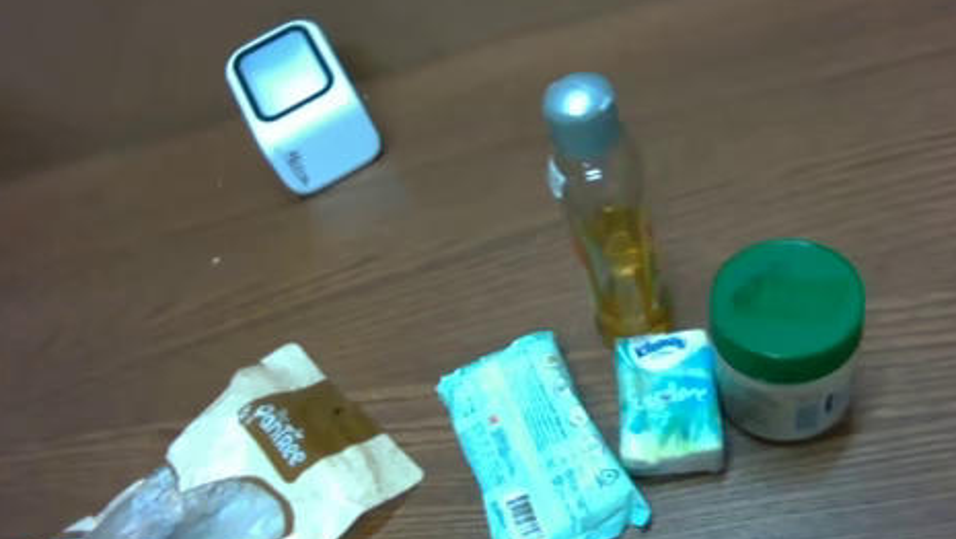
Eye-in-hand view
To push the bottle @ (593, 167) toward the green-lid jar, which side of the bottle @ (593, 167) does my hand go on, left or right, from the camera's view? left
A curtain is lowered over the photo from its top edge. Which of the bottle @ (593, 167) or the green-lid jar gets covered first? the bottle
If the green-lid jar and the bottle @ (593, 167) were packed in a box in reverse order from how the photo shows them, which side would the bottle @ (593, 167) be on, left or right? right
